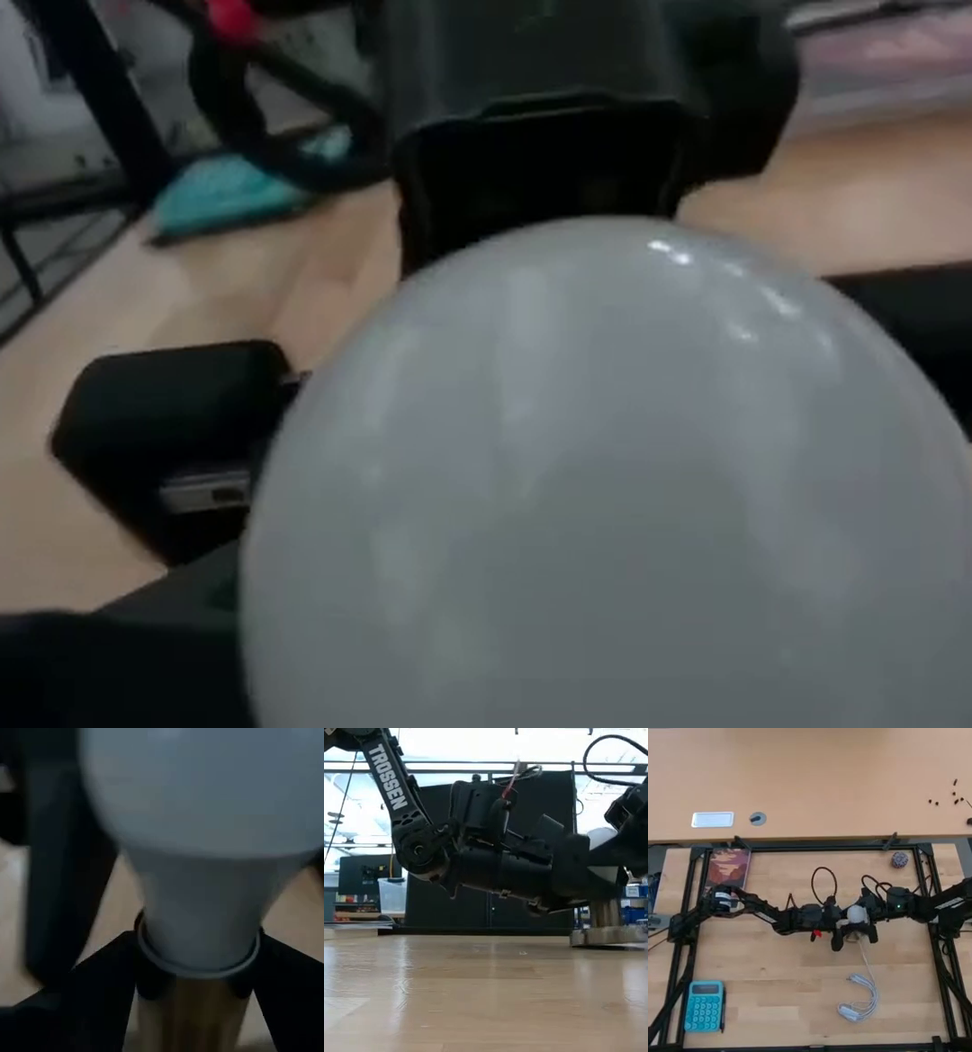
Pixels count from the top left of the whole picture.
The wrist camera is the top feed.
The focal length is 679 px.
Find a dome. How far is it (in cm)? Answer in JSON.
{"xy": [618, 498], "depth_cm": 5.6}
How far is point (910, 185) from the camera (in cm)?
37.2
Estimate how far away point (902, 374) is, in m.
0.066
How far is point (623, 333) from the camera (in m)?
0.062
